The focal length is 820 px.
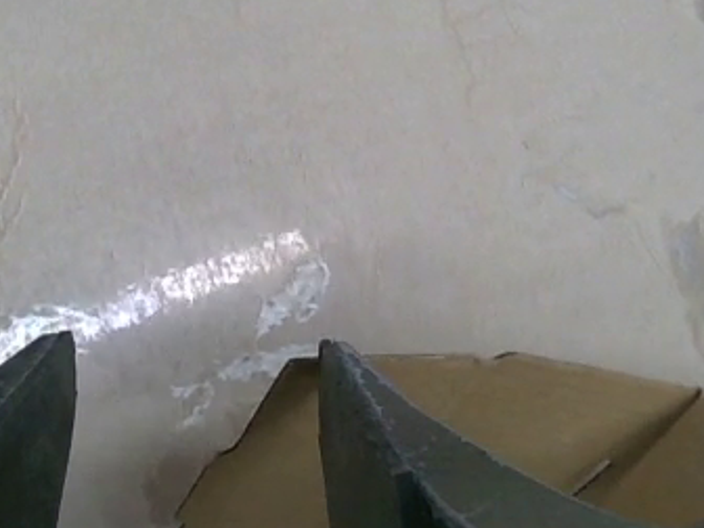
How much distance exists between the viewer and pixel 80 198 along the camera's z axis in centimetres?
22.7

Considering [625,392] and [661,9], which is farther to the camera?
[661,9]

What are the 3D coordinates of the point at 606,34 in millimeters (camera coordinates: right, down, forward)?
(101, -93, 340)

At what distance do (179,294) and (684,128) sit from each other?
0.225 meters

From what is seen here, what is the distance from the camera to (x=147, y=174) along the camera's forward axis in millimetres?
238

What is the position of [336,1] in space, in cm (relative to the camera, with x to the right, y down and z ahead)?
(-0.6, -9.2, 28.2)

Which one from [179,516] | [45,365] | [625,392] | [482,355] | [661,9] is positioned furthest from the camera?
[661,9]

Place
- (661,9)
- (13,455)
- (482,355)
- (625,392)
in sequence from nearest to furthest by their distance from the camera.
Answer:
(13,455), (625,392), (482,355), (661,9)

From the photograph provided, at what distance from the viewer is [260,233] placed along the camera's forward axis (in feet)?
0.825

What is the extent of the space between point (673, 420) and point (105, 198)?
6.22 inches

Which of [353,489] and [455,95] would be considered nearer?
[353,489]

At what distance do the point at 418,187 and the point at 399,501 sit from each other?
0.678 feet

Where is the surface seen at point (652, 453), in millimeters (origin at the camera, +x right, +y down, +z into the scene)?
(70, 44, 205)

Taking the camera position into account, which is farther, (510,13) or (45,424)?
(510,13)

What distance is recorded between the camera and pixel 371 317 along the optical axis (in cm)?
26.4

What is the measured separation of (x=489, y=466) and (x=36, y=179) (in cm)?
17.2

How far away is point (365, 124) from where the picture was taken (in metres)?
0.277

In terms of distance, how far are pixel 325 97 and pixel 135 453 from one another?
13.0 centimetres

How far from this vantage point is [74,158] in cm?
22.8

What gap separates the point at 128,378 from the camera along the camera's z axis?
0.224m

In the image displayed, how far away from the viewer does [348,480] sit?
0.112m

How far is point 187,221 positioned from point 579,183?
0.153 m

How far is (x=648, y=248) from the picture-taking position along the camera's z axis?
1.066ft
